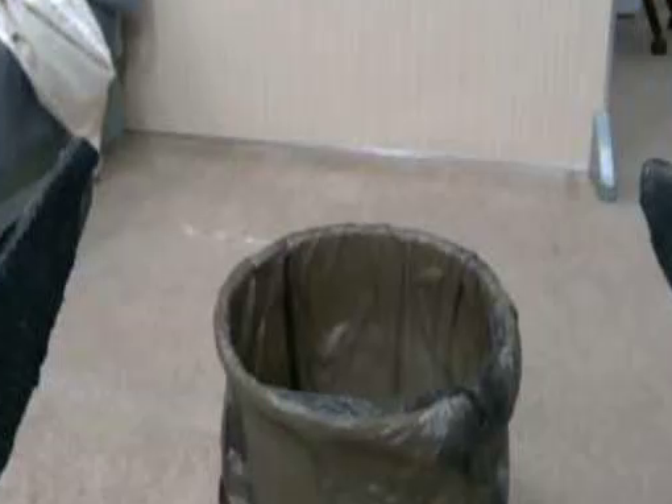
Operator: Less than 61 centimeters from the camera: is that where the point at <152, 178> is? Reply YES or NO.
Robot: NO
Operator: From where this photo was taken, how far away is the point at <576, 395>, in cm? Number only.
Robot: 86.5
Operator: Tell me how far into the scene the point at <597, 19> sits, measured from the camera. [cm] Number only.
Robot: 133.5
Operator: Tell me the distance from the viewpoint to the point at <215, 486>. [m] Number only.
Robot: 0.772
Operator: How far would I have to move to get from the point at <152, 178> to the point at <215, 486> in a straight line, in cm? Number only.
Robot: 80.8
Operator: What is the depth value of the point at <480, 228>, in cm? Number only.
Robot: 123.6
